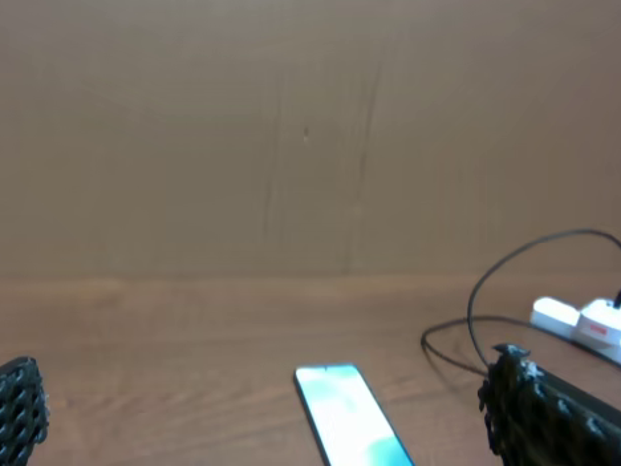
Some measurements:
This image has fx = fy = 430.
Operator: Work out how far the phone is from the camera's viewpoint.
1. 0.894 meters
2. 1.344 meters
3. 0.595 meters
4. 0.396 meters
Robot: 4
Operator: Find the left/right offset of the phone relative to the tips of the gripper.
1. right by 0.099 meters
2. left by 0.099 meters
Robot: 1
